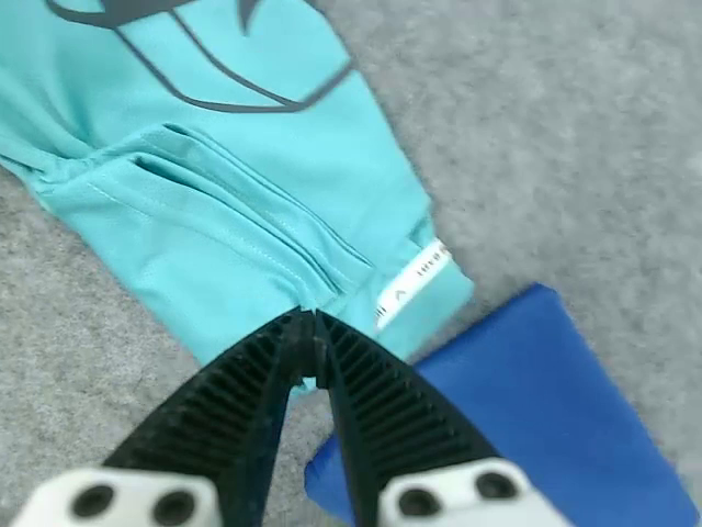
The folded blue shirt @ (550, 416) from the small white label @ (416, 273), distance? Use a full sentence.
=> The segment joining the folded blue shirt @ (550, 416) and the small white label @ (416, 273) has a length of 12 cm.
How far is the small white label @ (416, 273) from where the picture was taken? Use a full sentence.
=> The estimated depth of the small white label @ (416, 273) from the camera is 21 cm.
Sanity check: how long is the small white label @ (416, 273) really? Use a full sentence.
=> The longest measurement of the small white label @ (416, 273) is around 4 cm.
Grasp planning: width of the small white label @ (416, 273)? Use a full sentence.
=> The small white label @ (416, 273) is roughly 1 cm across.
